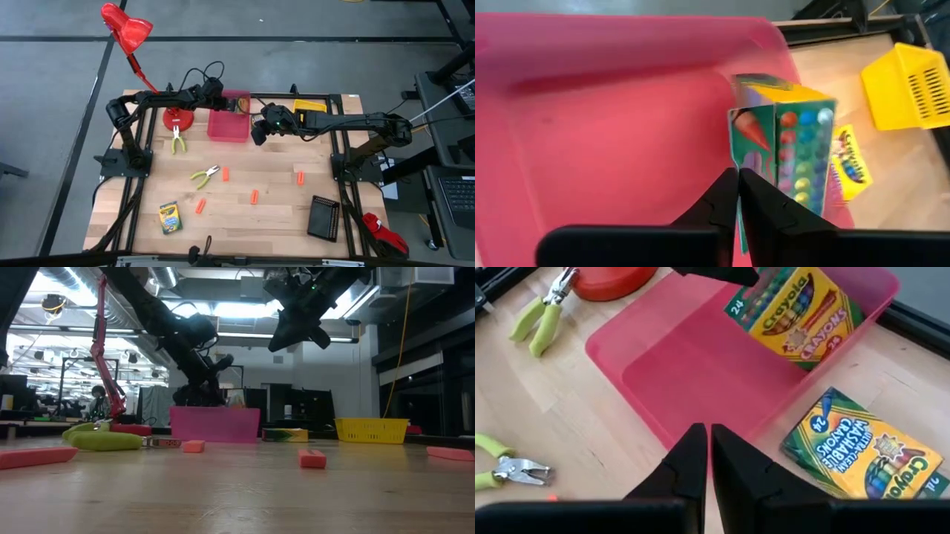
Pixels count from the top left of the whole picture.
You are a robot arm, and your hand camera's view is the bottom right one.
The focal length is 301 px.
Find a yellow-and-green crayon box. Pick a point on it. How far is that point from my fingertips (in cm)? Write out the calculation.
Where the fingertips would meet: pixel (712, 438), depth: about 10.9 cm
Yellow-and-green crayon box: pixel (800, 300), depth: about 25.8 cm
Forward = object depth - fingertip depth = 25.8 - 10.9 = 14.9 cm
Right of the fingertips: about 9.1 cm
Down from the fingertips: about -9.4 cm
Straight-line distance = sqrt(forward^2 + right^2 + down^2) = sqrt(14.9^2 + 9.1^2 + (-9.4)^2) = 19.8 cm
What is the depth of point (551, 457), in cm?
33.4
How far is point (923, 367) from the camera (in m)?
0.291
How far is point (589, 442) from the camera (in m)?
0.332
